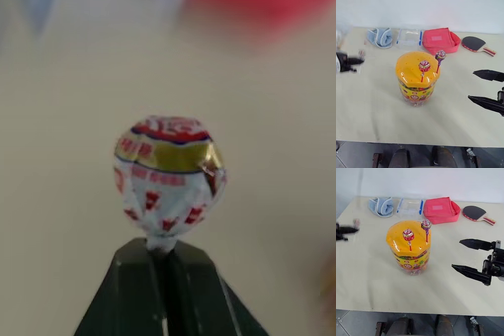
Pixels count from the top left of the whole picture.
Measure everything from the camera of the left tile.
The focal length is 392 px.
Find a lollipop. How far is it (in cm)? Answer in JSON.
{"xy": [167, 182], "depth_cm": 8.3}
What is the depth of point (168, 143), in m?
0.086
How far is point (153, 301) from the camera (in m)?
0.069
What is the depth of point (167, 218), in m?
0.084
